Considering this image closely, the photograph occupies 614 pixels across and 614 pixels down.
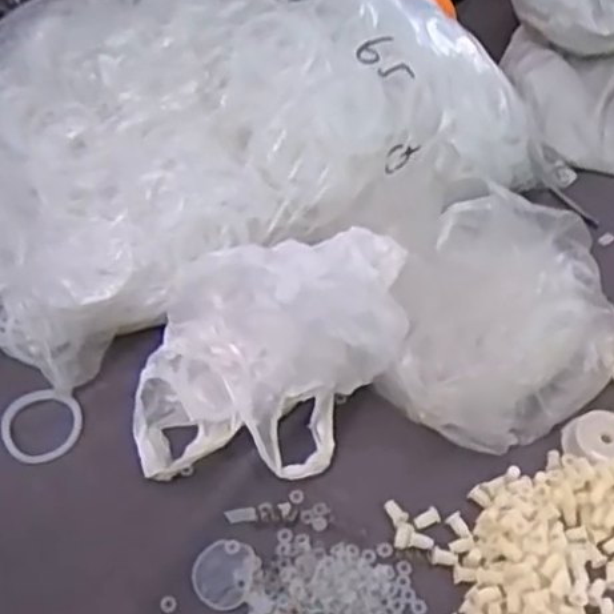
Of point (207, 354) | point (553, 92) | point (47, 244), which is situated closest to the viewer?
point (207, 354)

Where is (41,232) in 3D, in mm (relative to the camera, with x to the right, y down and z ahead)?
(-190, -53, 603)

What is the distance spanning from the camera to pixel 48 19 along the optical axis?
2.103 feet

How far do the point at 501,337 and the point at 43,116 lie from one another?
37.5 centimetres

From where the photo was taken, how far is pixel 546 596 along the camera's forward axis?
18.70 inches

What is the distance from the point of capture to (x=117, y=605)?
1.590ft

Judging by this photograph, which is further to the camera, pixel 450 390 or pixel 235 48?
pixel 235 48

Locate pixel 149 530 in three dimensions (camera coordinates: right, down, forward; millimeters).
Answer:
(-99, 141, 516)

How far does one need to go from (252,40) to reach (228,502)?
0.328 m

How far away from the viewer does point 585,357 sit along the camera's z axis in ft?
1.879

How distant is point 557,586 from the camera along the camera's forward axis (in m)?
0.479

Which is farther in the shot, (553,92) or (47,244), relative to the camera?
(553,92)

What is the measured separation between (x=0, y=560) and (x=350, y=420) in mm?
243

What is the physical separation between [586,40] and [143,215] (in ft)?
1.539

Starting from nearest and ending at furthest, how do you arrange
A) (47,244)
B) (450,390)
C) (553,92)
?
(450,390), (47,244), (553,92)

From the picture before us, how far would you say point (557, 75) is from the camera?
0.789 meters

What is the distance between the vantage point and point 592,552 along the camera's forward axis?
50.7cm

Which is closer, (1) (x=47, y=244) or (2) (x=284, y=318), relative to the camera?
(2) (x=284, y=318)

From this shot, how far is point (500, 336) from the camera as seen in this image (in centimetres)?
53.0

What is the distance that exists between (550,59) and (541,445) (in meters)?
0.411

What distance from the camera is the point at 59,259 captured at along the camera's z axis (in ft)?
1.896

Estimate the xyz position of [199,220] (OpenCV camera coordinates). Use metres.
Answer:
(-0.074, -0.059, 0.572)

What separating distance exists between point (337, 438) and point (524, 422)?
0.133 metres
